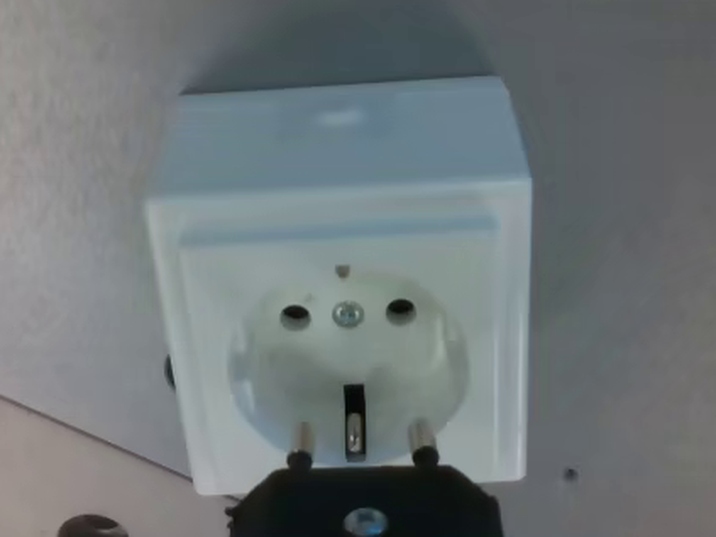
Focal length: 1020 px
Looking at the spot at (457, 219) and the spot at (26, 297), the camera sits closer to the spot at (457, 219).
The range offset of the spot at (154, 336) beyond the spot at (491, 134) is 5.3 cm.
As the crow flies, the spot at (596, 260) to the spot at (402, 356) is 5.4 cm.
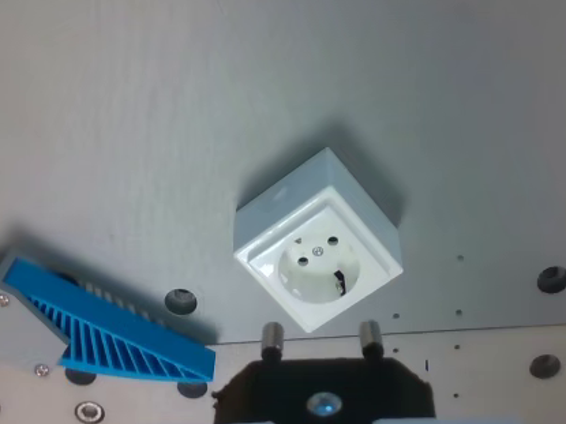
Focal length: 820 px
As the crow flies, the spot at (71, 101) to the spot at (194, 228) is 9.1 cm.
